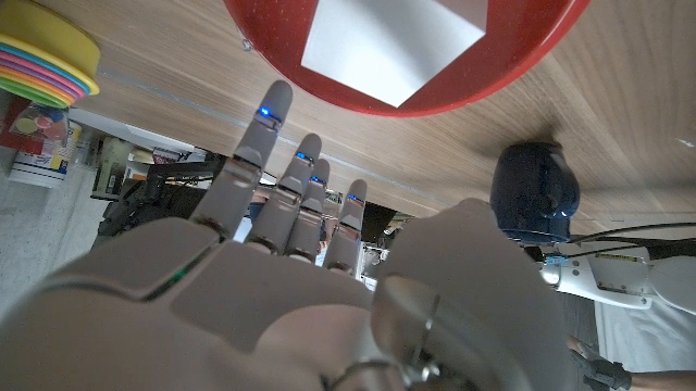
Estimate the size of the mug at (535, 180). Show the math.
Physical size ≈ 11.9 cm
Edges: (535, 141), (535, 244)
Size in pixels = 244 − 141 = 103 px
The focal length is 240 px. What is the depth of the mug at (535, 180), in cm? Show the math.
Distance = focal length × physical size ÷ size in pixels = 240 × 11.9 ÷ 103 = 27.7 cm
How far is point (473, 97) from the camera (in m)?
0.157
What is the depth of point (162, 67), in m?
0.290
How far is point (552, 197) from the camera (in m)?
0.251
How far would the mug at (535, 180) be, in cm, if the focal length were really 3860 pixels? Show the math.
Distance = focal length × physical size ÷ size in pixels = 3860 × 11.9 ÷ 103 = 446.0 cm
